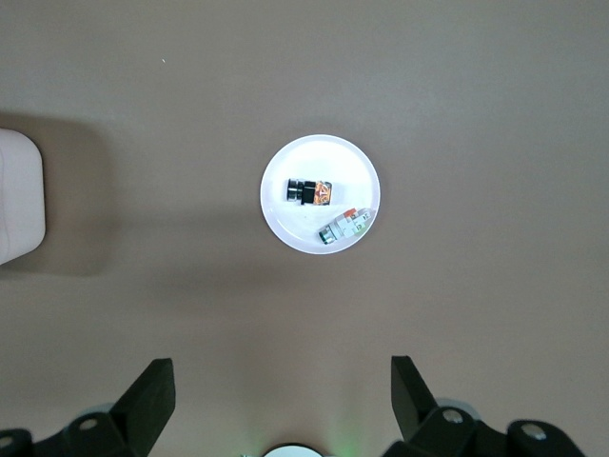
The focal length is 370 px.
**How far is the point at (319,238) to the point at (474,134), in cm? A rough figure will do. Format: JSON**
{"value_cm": 29}

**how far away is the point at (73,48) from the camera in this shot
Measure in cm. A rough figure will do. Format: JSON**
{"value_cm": 55}

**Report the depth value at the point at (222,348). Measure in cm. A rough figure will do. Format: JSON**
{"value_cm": 65}

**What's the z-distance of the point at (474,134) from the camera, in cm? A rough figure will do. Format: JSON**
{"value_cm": 56}

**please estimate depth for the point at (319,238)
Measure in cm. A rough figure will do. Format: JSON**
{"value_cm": 59}

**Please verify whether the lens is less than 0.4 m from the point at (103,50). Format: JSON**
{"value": false}

